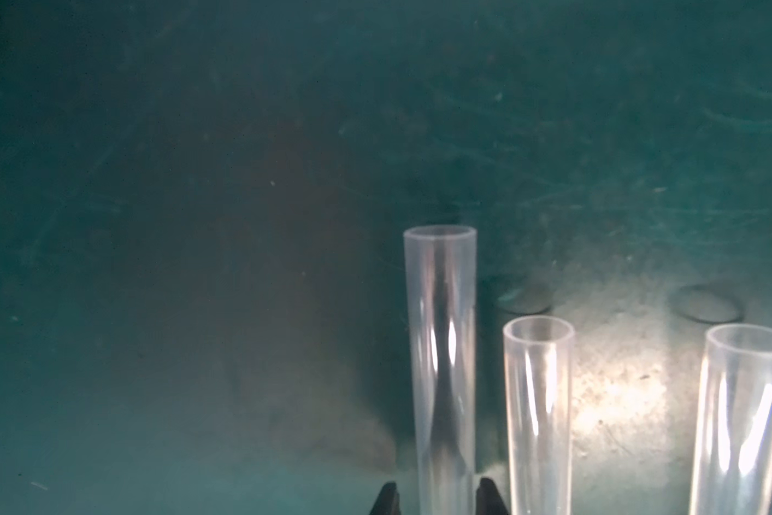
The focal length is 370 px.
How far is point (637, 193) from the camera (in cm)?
7.9
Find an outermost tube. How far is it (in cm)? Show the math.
Position in the image: (443, 356)
Opposite edges: (414, 402), (474, 402)
Size in pixels = 474 − 414 = 60 px
Physical size ≈ 1.5 cm
Depth = focal length × physical size ÷ size in pixels = 370 × 1.5 ÷ 60 = 9.2 cm
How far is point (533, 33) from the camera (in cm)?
7.2
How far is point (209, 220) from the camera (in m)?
0.088
